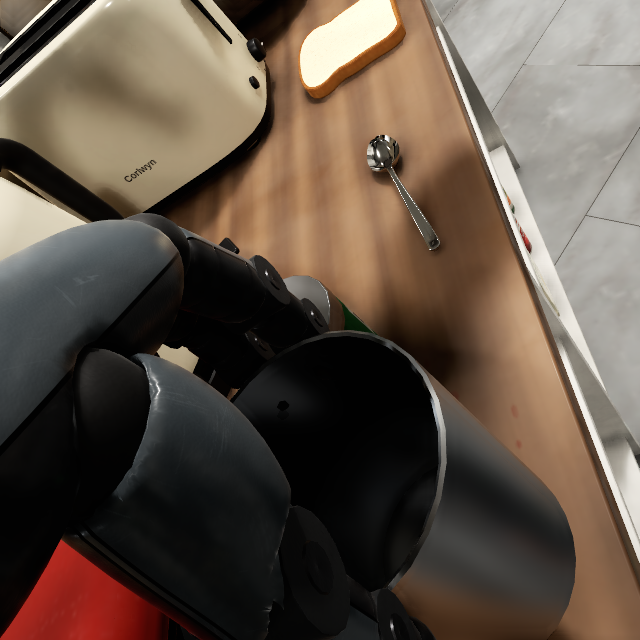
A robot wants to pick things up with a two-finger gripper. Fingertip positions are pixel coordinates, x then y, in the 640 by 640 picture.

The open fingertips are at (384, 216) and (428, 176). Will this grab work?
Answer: Yes

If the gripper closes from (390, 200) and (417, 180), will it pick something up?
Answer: Yes

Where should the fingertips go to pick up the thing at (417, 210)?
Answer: [[392, 207], [424, 186]]

